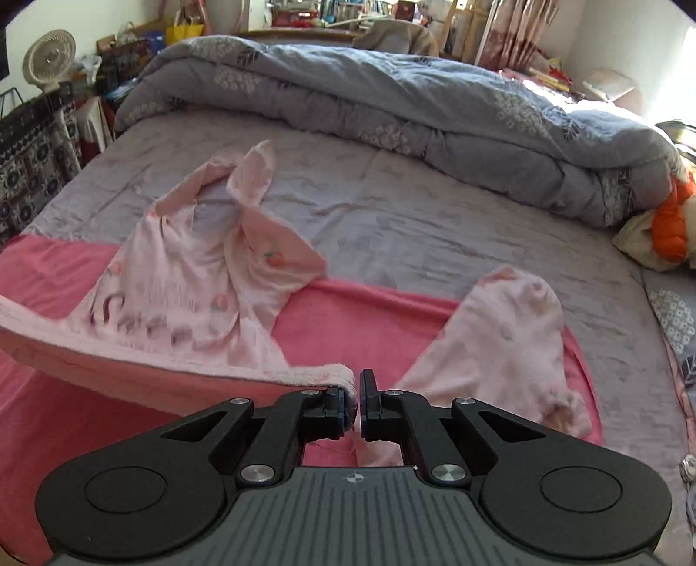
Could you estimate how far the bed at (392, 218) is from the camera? Its depth is about 0.630 meters.
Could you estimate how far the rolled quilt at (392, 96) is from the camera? Its depth is about 0.713 meters.
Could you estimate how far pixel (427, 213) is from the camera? Its depth is about 0.663 meters.
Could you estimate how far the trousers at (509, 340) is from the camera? Its depth is about 0.454 meters.
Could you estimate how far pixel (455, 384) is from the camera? Its depth is about 0.414 meters.
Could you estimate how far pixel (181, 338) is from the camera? Its depth is about 0.390 meters.
